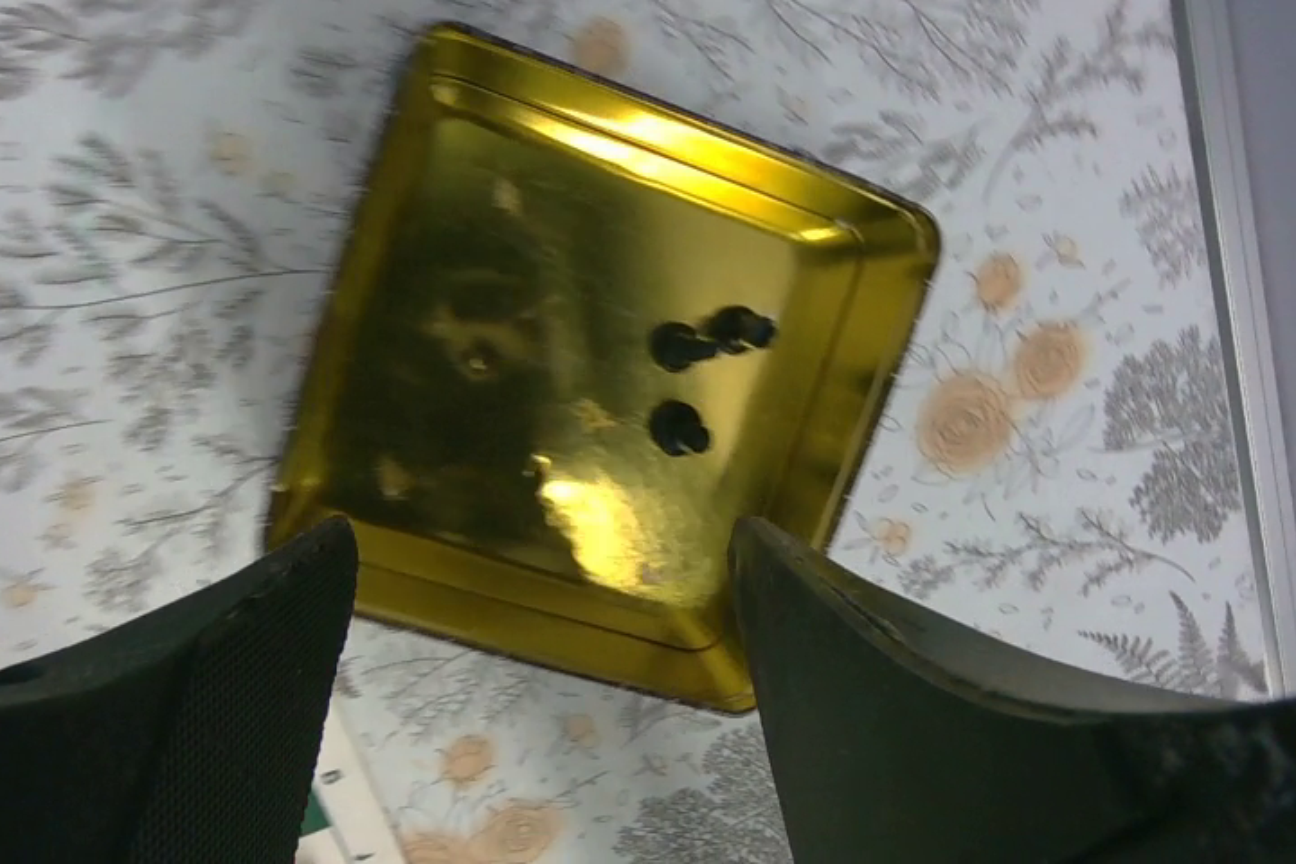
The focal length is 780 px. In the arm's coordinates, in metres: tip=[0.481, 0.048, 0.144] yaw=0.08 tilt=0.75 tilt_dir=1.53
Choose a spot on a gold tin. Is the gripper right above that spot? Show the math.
Gold tin: at (576, 216)
Going straight down, the gripper lands at: (509, 443)
Offset right in the image ~ 0.024 m
Offset up in the image ~ 0.079 m
Image right, in the arm's axes = (cos(yaw), sin(yaw)) = (cos(0.08), sin(0.08)) = (0.997, 0.080)
Image up, in the arm's axes = (-sin(yaw), cos(yaw)) = (-0.080, 0.997)
Move = offset right * image right + offset up * image up = 0.024 * (0.997, 0.080) + 0.079 * (-0.080, 0.997) = (0.018, 0.081) m
Goal = tip + move = (0.481, 0.048) + (0.018, 0.081) = (0.499, 0.129) m
Distance to move = sqrt(0.018**2 + 0.081**2) = 0.083 m
Lined up (within 0.02 m)? 0.083 >= 0.02, so no
